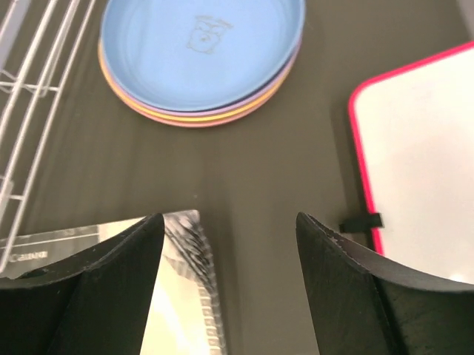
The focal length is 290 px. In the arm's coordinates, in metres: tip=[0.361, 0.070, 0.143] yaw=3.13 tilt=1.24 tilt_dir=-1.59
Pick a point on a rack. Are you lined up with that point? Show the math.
Rack: pixel (17, 83)
Going straight down, the gripper lands at: (227, 251)
Error right in the image: about -0.204 m
Error up in the image: about 0.151 m
Image right, in the arm's axes = (cos(yaw), sin(yaw)) = (cos(3.13), sin(3.13)) = (-1.000, 0.012)
Image up, in the arm's axes = (-sin(yaw), cos(yaw)) = (-0.012, -1.000)
Move = error right * image right + error up * image up = -0.204 * (-1.000, 0.012) + 0.151 * (-0.012, -1.000) = (0.202, -0.153) m
New position = tip + move = (0.361, 0.070) + (0.202, -0.153) = (0.563, -0.083) m
Distance to move = sqrt(0.202^2 + (-0.153)^2) = 0.253 m
Lined up (within 0.02 m)? 0.253 >= 0.02, so no
